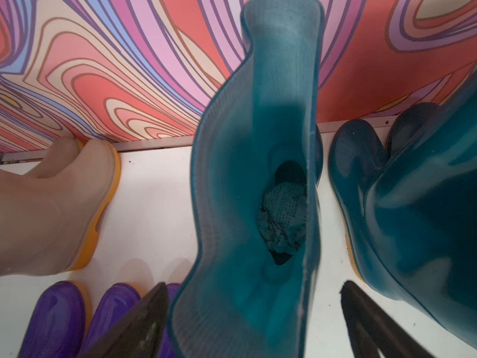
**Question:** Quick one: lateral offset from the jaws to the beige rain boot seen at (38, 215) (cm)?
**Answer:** Left by 32.6 cm.

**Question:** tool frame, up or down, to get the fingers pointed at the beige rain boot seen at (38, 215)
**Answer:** Down.

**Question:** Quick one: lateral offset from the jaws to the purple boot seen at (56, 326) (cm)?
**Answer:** Left by 30.5 cm.

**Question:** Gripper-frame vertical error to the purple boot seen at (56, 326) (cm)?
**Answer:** Down by 23.5 cm.

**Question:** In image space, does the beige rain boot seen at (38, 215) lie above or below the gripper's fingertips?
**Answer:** Above.

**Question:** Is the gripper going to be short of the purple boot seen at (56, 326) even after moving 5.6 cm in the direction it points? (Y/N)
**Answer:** Y.

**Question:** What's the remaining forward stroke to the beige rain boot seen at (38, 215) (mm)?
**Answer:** About 179 mm.

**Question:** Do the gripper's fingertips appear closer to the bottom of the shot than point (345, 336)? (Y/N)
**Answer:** N.

